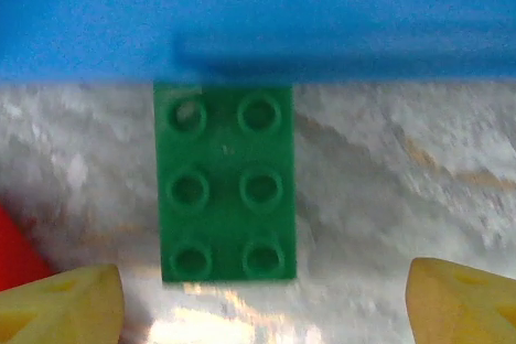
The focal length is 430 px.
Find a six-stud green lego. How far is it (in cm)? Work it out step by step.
Position in the image: (226, 182)
Opposite edges: (158, 183), (295, 181)
Size in the image = √((295 − 158)² + (183 − 181)²) = 137 px
Real size ≈ 3.0 cm
Depth = focal length × real size ÷ size in the image = 430 × 3.0 ÷ 137 = 9.4 cm
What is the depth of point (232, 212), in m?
0.096
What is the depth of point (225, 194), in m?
0.096
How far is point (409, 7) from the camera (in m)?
0.061
